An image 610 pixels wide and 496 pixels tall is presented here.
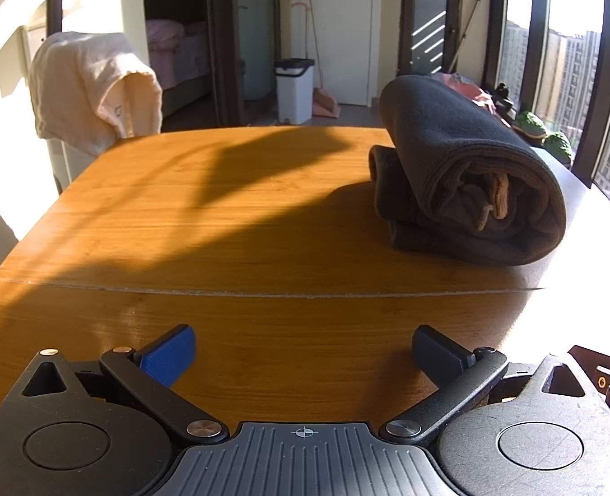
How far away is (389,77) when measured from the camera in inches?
84.94

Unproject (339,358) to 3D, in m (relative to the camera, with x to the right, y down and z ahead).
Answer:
(0.016, 0.050, 0.148)

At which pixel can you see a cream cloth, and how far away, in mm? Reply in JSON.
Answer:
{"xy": [90, 85], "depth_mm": 292}

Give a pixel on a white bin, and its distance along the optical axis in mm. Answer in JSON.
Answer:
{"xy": [294, 87], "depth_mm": 1782}

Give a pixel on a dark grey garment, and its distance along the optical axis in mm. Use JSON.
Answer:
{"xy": [469, 171], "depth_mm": 156}

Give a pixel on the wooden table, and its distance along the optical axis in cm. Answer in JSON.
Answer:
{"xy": [212, 230], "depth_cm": 22.5}

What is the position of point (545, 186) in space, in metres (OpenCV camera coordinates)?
(0.132, -0.034, 0.148)

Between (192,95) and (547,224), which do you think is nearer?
(547,224)

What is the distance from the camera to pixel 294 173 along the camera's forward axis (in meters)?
0.290

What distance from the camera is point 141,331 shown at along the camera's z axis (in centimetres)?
15.6

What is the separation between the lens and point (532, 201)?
163 mm

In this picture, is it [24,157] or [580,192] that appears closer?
[580,192]

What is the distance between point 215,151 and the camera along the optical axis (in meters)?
0.332

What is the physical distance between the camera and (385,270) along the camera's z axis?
19.4 cm

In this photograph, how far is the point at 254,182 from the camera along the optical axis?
0.906ft

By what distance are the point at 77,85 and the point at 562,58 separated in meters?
1.845

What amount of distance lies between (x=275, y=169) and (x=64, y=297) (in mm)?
204

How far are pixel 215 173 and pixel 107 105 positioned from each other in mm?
198

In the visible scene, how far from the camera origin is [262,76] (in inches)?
81.30

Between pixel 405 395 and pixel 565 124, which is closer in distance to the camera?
pixel 405 395

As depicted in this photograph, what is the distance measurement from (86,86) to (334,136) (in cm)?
29.8
